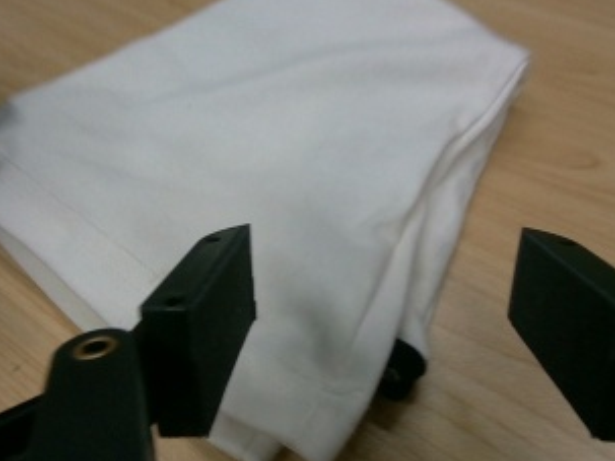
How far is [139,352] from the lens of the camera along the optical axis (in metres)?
0.066

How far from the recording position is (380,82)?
0.568 feet

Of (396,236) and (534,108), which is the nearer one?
(396,236)

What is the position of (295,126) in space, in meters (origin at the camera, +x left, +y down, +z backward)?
(0.004, -0.039, -0.167)

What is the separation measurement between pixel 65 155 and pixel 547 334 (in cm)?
16.4

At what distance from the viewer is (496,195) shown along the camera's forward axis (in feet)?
0.550

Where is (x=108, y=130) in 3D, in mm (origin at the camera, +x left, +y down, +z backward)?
(75, -38, -172)

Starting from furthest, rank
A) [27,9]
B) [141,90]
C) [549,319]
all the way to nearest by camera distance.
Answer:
[27,9] > [141,90] > [549,319]

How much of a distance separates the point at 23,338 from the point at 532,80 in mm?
237

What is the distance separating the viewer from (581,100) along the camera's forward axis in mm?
197

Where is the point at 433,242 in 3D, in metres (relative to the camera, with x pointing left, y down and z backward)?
(-0.044, 0.004, -0.150)

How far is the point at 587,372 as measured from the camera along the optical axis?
70 millimetres

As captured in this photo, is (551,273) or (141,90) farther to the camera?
(141,90)

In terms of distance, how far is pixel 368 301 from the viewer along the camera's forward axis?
12.4 centimetres

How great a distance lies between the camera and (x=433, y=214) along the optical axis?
0.153 meters

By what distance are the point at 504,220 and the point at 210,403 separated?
0.427ft

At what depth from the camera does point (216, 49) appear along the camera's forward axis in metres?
0.197

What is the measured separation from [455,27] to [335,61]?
0.053 metres

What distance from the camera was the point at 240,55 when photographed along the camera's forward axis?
0.192 meters

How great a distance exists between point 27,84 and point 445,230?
221 mm

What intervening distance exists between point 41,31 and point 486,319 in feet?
0.937

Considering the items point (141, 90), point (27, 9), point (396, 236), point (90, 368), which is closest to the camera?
point (90, 368)

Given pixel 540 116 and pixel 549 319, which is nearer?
pixel 549 319
